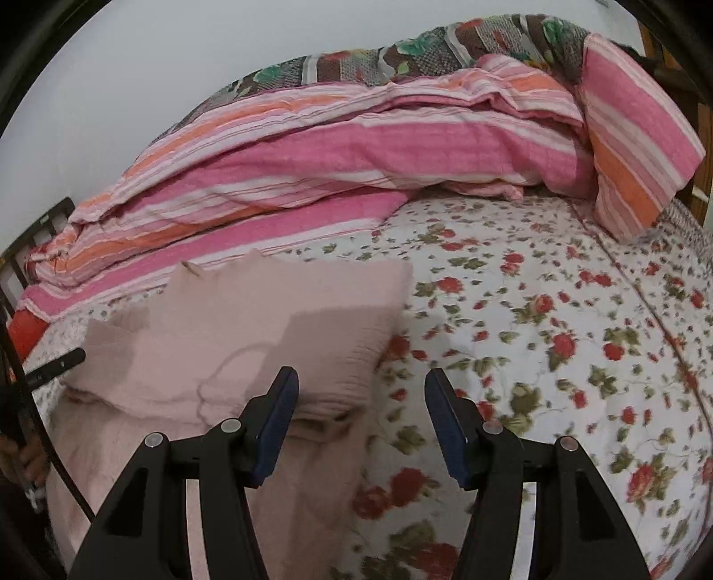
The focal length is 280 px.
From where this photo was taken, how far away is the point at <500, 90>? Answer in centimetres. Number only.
24.2
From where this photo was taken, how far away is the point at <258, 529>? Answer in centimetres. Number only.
8.9
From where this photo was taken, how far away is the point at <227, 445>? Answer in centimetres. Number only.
6.5
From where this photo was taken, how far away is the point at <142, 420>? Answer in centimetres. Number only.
14.6
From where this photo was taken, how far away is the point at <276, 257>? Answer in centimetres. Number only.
31.3
